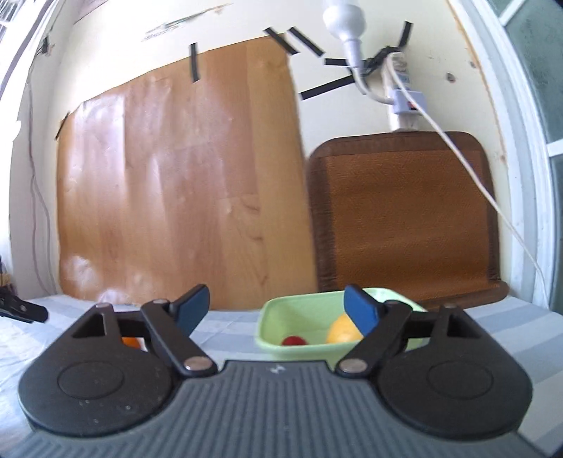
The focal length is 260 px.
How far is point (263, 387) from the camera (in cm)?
4.8
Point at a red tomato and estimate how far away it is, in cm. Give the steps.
Location: (293, 340)
Opposite edges: (282, 341), (305, 340)
Size in the image = √((305 − 282)² + (341 − 340)²) = 23 px
Real size ≈ 2.3 cm
Distance = focal length × real size ÷ size in the image = 260 × 2.3 ÷ 23 = 26.0 cm
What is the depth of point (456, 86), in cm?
40.0
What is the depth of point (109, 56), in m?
0.56
